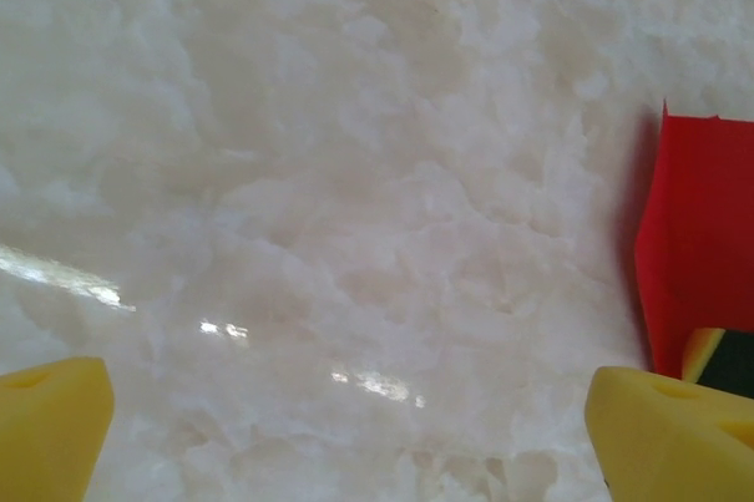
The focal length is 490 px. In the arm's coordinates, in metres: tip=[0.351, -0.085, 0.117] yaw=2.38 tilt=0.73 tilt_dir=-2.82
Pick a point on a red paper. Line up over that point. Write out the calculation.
Red paper: at (694, 247)
Going straight down, the gripper lands at: (247, 338)
Offset right in the image ~ 0.236 m
Offset up in the image ~ 0.042 m
Image right, in the arm's axes = (cos(yaw), sin(yaw)) = (cos(2.38), sin(2.38)) = (-0.724, 0.690)
Image up, in the arm's axes = (-sin(yaw), cos(yaw)) = (-0.690, -0.724)
Move = offset right * image right + offset up * image up = 0.236 * (-0.724, 0.690) + 0.042 * (-0.690, -0.724) = (-0.200, 0.132) m
Goal = tip + move = (0.351, -0.085) + (-0.200, 0.132) = (0.151, 0.047) m
Length of the move = sqrt((-0.200)**2 + 0.132**2) = 0.240 m
Lined up before the move (within 0.02 m)? 0.240 >= 0.02, so no
